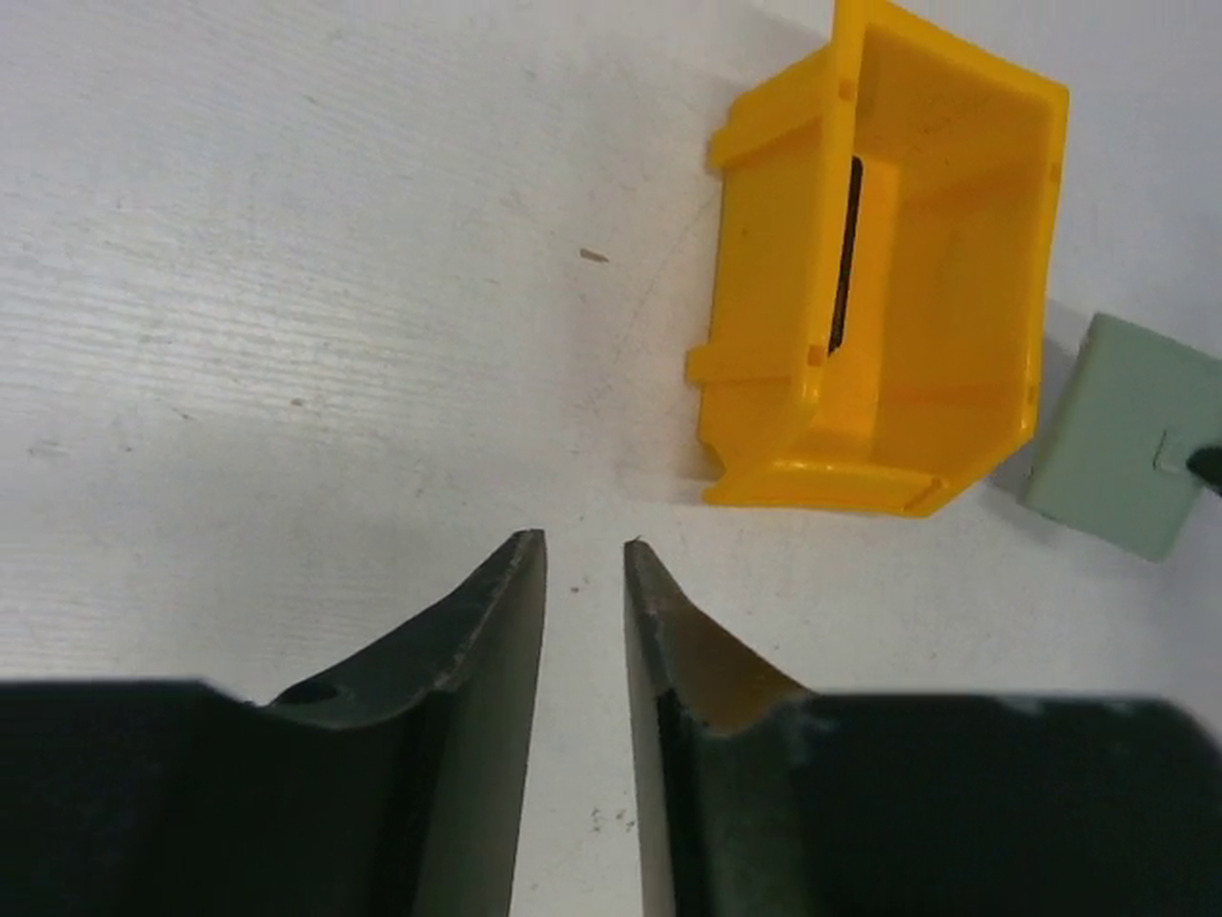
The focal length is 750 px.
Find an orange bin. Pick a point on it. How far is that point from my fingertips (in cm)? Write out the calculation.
Where the fingertips would meet: pixel (581, 553), depth: about 14.9 cm
Orange bin: pixel (867, 363), depth: about 35.9 cm
Forward = object depth - fingertip depth = 35.9 - 14.9 = 21.0 cm
Right of the fingertips: about 13.0 cm
Down from the fingertips: about -6.6 cm
Distance = sqrt(forward^2 + right^2 + down^2) = sqrt(21.0^2 + 13.0^2 + (-6.6)^2) = 25.6 cm
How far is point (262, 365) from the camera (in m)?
0.246
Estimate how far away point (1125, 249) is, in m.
0.444
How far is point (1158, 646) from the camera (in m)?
0.488
